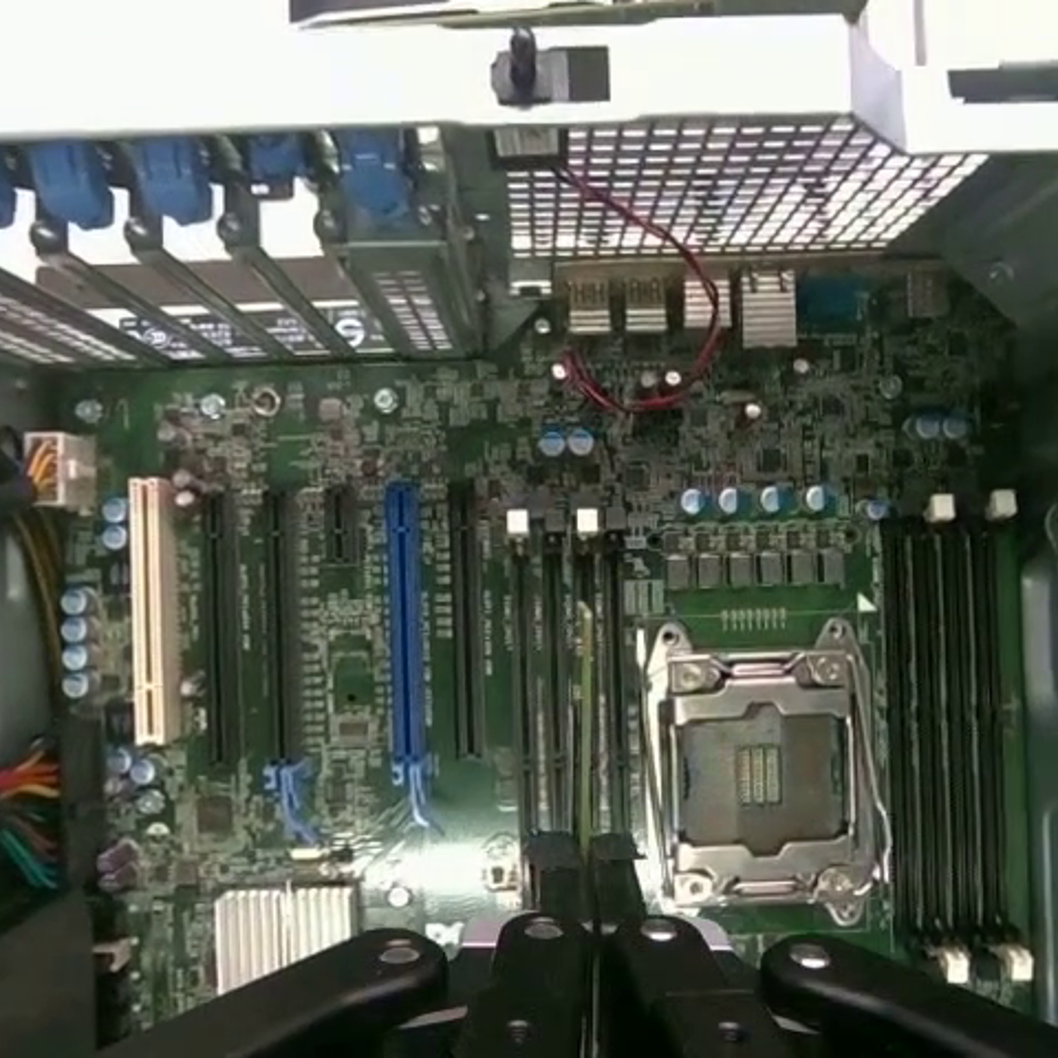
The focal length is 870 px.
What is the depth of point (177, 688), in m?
0.287
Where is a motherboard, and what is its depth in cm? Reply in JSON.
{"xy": [406, 616], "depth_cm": 28.3}
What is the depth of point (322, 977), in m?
0.093
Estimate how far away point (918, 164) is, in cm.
19.8
